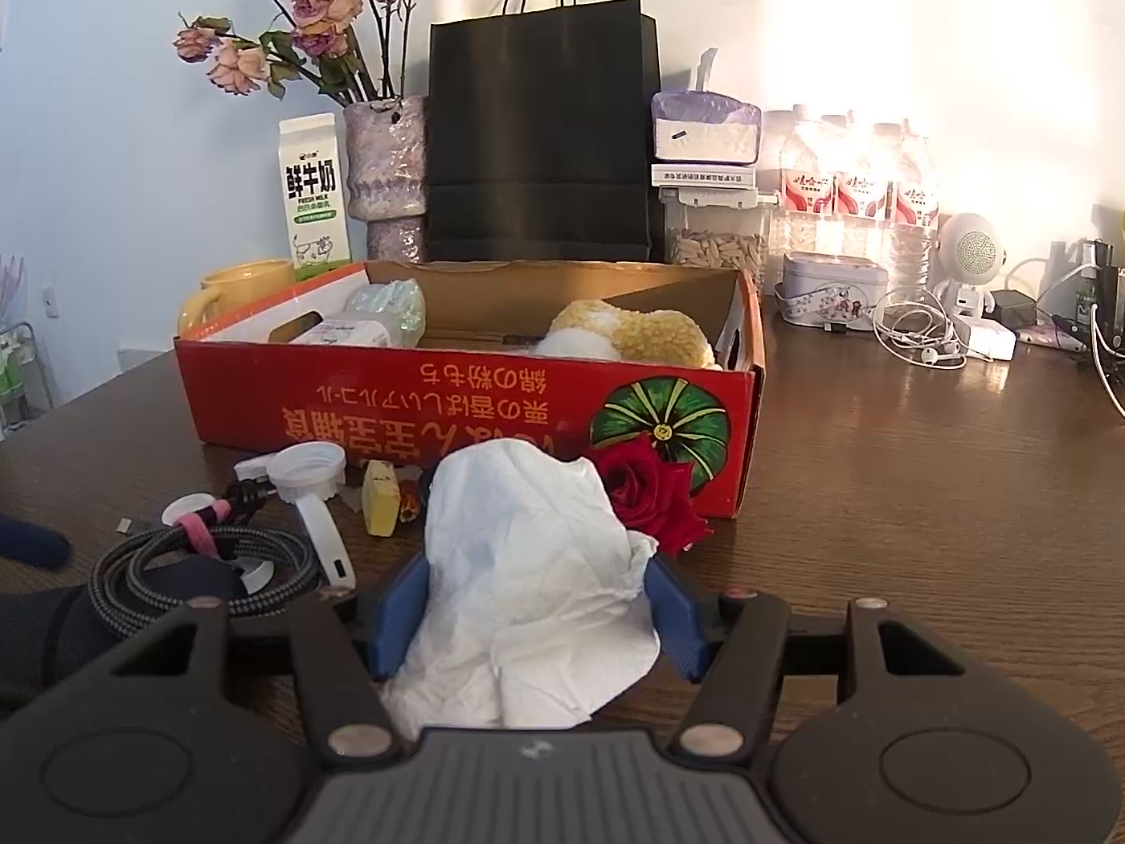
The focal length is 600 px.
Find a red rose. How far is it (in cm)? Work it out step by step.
Pixel: (646, 488)
Opposite edges: (630, 440), (682, 550)
Size in pixels = sqrt((682 - 630)^2 + (550 - 440)^2) = 122 px
Real size: about 4.8 cm
Distance = focal length * real size / size in pixels = 600 * 4.8 / 122 = 23.6 cm
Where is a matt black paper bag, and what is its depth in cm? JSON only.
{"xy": [538, 165], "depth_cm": 58.7}
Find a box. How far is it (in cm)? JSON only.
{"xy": [257, 390], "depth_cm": 30.1}
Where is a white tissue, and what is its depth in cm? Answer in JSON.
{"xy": [534, 629], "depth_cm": 12.3}
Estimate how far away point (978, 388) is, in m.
0.385
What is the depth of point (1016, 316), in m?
0.501
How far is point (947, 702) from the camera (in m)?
0.054
